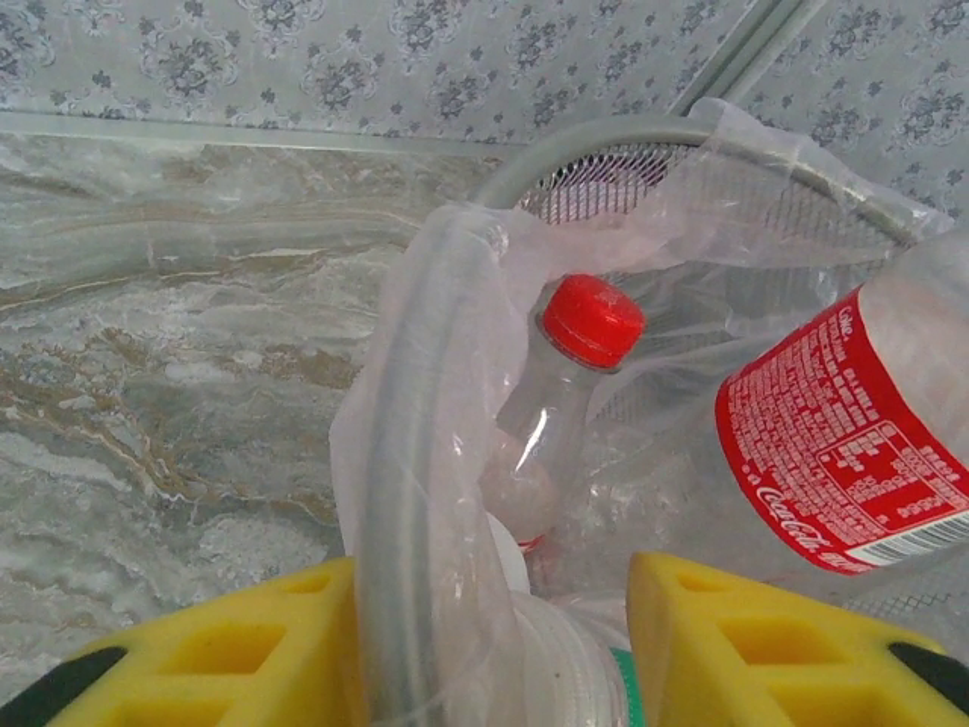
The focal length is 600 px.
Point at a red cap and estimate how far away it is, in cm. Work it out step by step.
Position in the image: (594, 321)
Endpoints: (554, 295), (631, 347)
Size in pixels = √((631 − 554)² + (347 − 295)²) = 93 px
Physical size ≈ 2.8 cm
Depth = focal length × physical size / size in pixels = 600 × 2.8 / 93 = 18.1 cm
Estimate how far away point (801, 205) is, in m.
0.194
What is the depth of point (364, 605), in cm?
7.4
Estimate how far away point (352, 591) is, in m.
0.078
